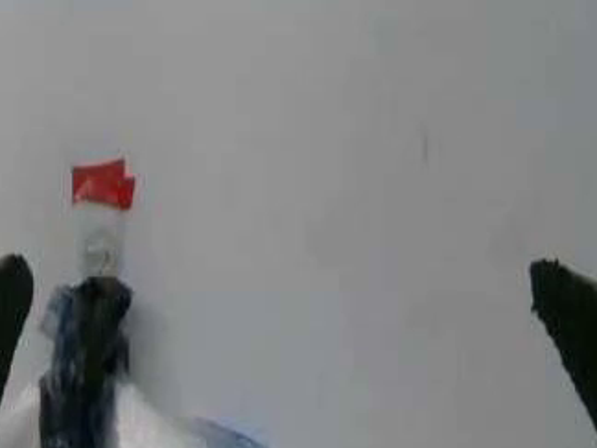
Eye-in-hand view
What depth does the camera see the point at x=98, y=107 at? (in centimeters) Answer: 50.1 cm
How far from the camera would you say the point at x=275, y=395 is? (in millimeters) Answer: 438 mm
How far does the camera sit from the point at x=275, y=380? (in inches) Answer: 17.3 in
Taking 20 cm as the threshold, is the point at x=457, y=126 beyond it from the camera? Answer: yes
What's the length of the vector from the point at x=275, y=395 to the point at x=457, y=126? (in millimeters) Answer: 197 mm
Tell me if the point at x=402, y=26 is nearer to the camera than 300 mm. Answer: no
